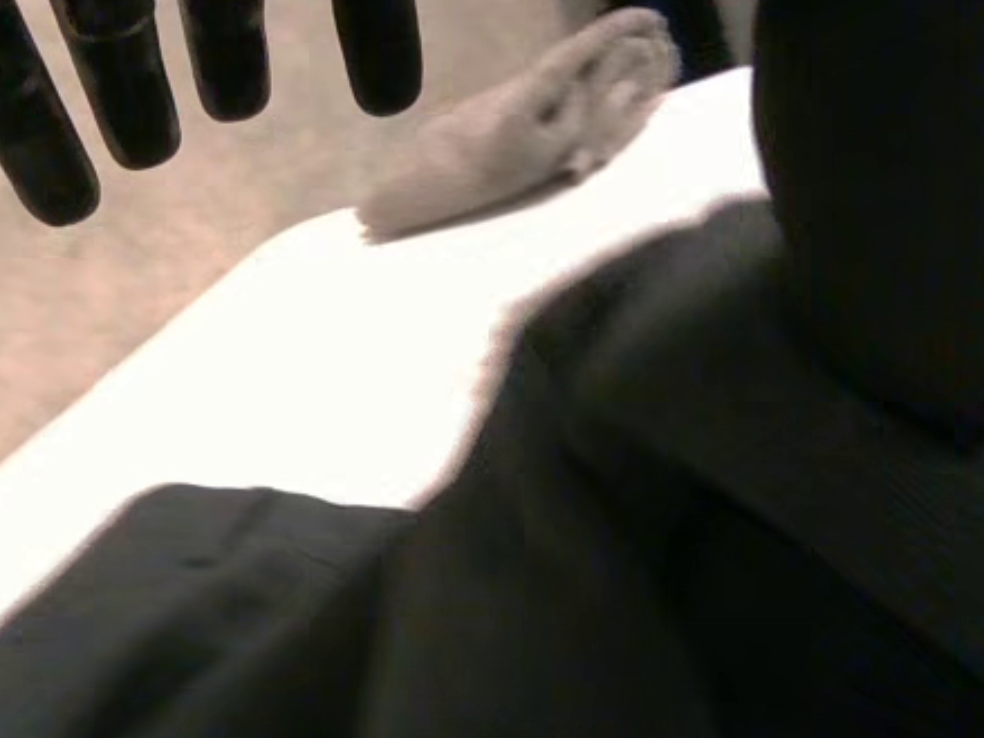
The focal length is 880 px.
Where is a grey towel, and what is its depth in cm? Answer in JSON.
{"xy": [539, 131], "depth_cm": 56.8}
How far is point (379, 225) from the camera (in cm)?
68.4
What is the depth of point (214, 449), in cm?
49.7
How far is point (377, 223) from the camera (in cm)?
68.4
